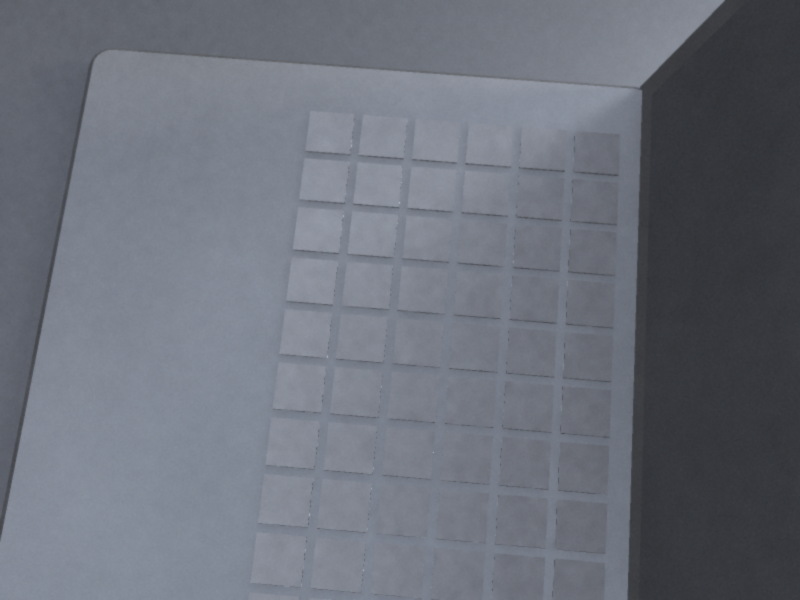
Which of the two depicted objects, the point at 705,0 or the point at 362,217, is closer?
the point at 362,217

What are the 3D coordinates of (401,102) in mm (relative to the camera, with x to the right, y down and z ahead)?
(1, -71, 474)

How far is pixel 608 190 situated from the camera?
0.461 meters

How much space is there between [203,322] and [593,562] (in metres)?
0.151

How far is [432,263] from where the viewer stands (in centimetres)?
45.3

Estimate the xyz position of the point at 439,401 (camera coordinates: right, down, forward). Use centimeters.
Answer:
(1.3, 3.4, 43.5)

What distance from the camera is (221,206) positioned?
1.511ft

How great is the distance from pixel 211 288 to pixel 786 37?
203 millimetres

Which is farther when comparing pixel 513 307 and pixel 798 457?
pixel 513 307

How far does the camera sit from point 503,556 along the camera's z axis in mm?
417

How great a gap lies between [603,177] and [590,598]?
14.6 cm

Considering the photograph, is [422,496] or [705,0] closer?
[422,496]

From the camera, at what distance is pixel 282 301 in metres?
0.448

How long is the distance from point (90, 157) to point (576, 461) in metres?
0.201

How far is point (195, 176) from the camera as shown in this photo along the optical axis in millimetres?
465

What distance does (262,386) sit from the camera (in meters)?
0.438

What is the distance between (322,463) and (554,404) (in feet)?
0.259

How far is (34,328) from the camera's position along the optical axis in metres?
0.458

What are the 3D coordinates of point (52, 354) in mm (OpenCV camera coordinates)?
(-117, 18, 442)

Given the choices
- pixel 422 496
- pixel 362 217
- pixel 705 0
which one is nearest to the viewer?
pixel 422 496

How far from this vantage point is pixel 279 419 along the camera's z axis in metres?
0.433

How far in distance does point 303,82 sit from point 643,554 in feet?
0.673

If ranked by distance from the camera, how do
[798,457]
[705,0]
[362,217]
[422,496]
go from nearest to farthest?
[798,457] < [422,496] < [362,217] < [705,0]
